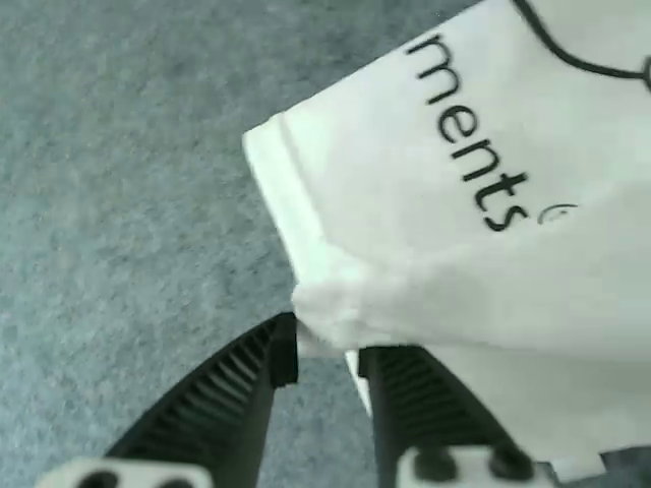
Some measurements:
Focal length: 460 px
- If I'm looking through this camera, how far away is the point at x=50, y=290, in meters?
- 0.173 metres.
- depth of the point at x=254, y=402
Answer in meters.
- 0.098 metres.
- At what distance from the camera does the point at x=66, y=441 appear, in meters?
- 0.175 metres.
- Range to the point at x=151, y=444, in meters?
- 0.083 metres.
